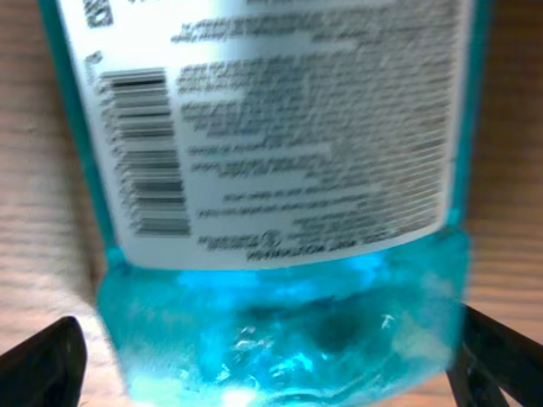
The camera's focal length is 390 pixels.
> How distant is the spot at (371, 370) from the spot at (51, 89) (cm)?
roughly 9.0 cm
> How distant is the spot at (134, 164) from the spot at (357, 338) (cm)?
roughly 5.2 cm
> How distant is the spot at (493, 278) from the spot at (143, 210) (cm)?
roughly 10.0 cm
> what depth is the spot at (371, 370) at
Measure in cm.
roughly 7.6 cm
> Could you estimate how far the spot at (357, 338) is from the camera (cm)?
roughly 7.4 cm
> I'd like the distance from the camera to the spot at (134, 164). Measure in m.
roughly 0.062 m
